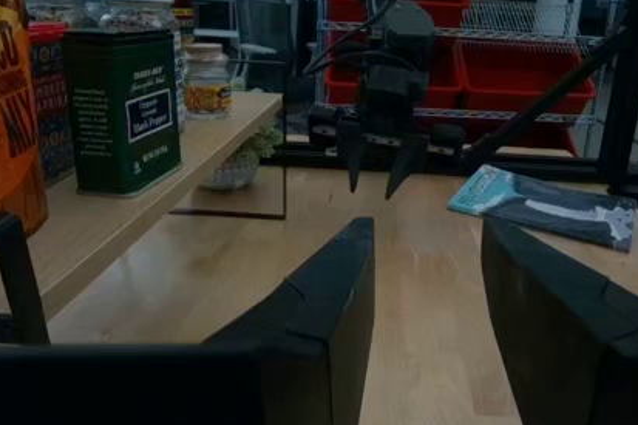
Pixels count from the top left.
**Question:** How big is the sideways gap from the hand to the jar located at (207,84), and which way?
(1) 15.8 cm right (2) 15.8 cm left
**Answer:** 2

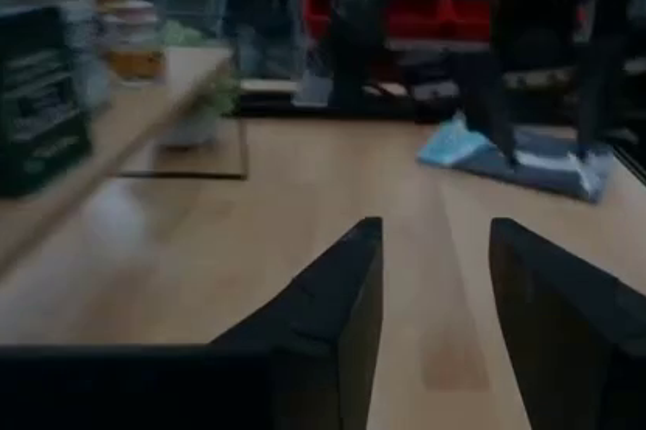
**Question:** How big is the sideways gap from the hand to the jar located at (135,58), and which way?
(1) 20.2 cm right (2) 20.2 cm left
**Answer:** 2

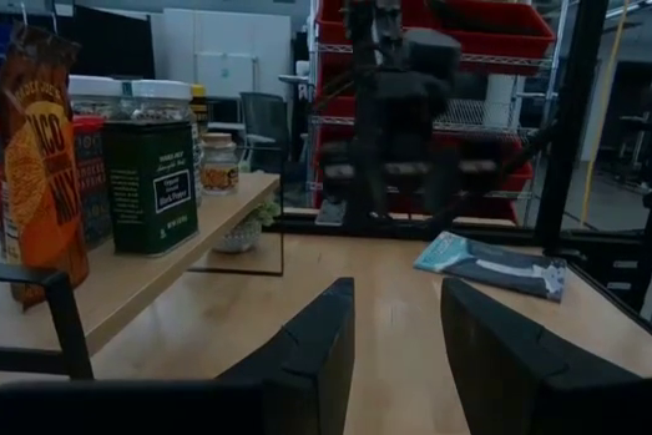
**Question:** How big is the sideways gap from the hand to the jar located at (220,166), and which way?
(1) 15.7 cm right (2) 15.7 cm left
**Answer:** 2

